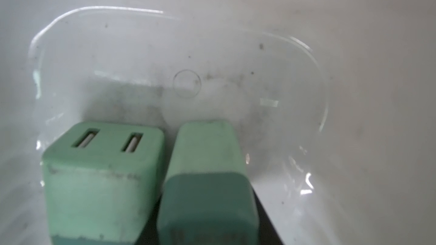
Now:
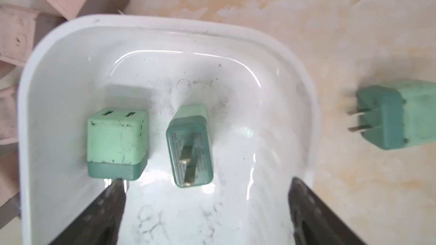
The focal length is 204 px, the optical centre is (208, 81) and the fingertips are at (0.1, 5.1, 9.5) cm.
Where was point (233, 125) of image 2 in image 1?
[272, 155]
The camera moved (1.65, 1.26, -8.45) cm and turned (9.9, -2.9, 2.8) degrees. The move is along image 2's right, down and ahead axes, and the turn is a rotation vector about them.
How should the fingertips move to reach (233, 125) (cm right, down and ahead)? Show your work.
Match in image 1: (272, 155)
Lens distortion: small
With the camera's turn undone = (272, 155) rotated by (-9.9, 2.9, -2.8) degrees = (294, 196)
Disparity in y = 196 - 125 = 71 px
Pixels from centre = 196 - 81 = 115 px
Depth = (focal length · move down - pixels from centre · move ahead) / disparity = (204 · 1.26 - 115 · (-8.45)) / 71 = (257.04 - (-971.75)) / 71 = 1228.79 / 71 = 17.3 cm
Right of the camera ≈ 2.1 cm
Down from the camera ≈ 3.5 cm
Offset = (right, down, depth) - fingertips = (2.1, 3.5, 17.3) - (0.1, 5.1, 9.5) = (2.0, -1.6, 7.8) cm
If I closed now, would that point be between the fingertips? no
